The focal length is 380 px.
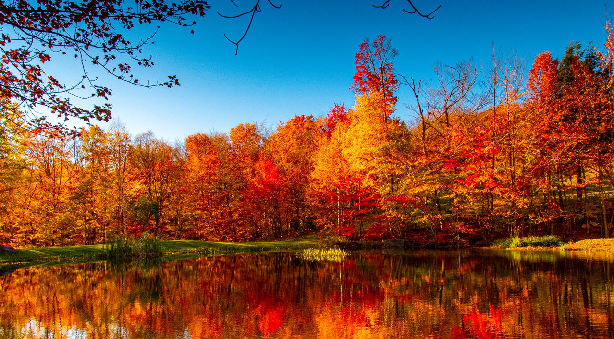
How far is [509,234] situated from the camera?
26.1 meters

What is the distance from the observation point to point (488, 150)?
24503mm

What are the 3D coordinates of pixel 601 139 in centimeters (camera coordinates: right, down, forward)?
(1878, -190, 2628)

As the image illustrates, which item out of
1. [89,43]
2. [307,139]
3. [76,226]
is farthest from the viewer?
[307,139]

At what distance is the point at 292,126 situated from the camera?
4875 centimetres

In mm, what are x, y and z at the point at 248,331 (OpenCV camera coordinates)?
(-1087, 2976, 7004)

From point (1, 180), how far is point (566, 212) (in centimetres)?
3368

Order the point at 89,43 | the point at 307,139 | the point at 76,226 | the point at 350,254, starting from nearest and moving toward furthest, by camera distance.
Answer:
the point at 89,43
the point at 350,254
the point at 76,226
the point at 307,139

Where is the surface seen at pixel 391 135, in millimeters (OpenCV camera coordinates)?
(5409, -2200, 25494)

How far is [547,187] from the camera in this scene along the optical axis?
2467 cm

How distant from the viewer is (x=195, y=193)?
115ft

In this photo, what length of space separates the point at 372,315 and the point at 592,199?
2792 cm

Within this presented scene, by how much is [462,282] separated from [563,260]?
24.0ft

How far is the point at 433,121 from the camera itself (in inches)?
1180

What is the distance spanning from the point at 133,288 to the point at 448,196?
21.5m

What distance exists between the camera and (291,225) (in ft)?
135

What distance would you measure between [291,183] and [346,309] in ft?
90.4

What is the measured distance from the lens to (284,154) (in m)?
39.1

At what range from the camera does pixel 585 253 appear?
743 inches

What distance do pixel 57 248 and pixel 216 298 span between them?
17.2 m

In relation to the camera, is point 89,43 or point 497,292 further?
point 497,292

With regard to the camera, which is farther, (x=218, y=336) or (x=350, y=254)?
(x=350, y=254)

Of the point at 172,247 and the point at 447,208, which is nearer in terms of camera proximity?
the point at 172,247
